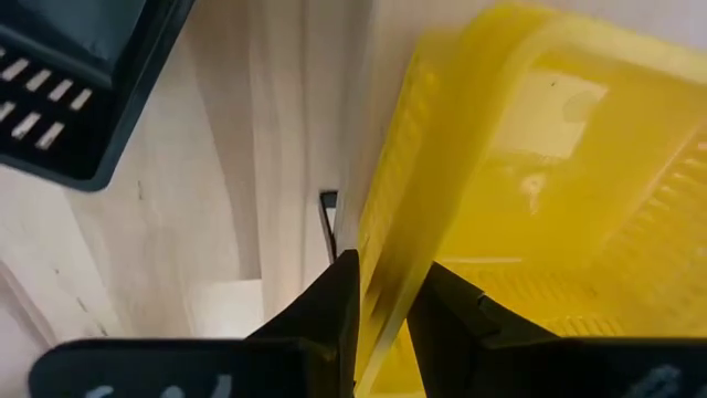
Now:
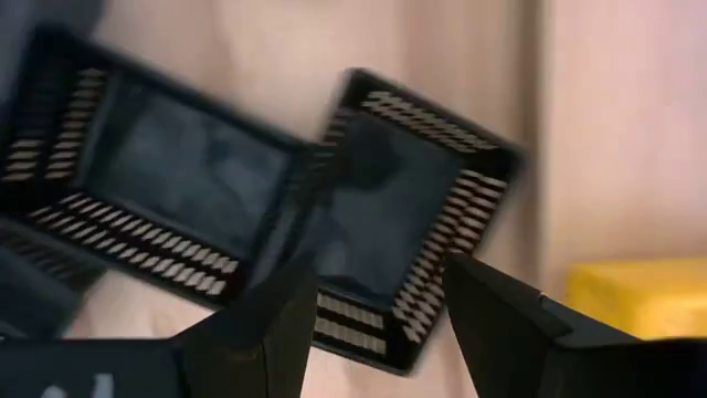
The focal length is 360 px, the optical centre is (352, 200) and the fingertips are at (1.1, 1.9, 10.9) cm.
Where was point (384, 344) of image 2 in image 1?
[60, 130]
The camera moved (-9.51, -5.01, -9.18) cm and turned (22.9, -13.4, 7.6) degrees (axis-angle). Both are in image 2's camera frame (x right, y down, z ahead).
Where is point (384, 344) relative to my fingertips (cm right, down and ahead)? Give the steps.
In image 1: (60, 130)
Lens distortion: small
Corrected for the turn = (60, 130) rotated by (-22.9, 13.4, -7.6) degrees = (178, 306)
Parallax in x = 178 - 384 = -206 px
Pixels from centre = 178 - 352 = -174 px
Depth = (focal length · move right - pixels from centre · move ahead) / parallax = (360 · (-9.51) - (-174) · (-9.18)) / (-206) = (-3423.6 - 1597.32) / (-206) = -5020.92 / (-206) = 24.4 cm
Right of the camera = (x - centre x) · depth / focal length = (384 - 352) · 24.4 / 360 = 2.2 cm
Down from the camera = (y - centre y) · depth / focal length = (344 - 200) · 24.4 / 360 = 9.8 cm
From the fingertips = (right, down, depth) - fingertips = (2.2, 9.8, 24.4) - (1.1, 1.9, 10.9) = (1.1, 7.9, 13.5) cm
Between the fingers? no
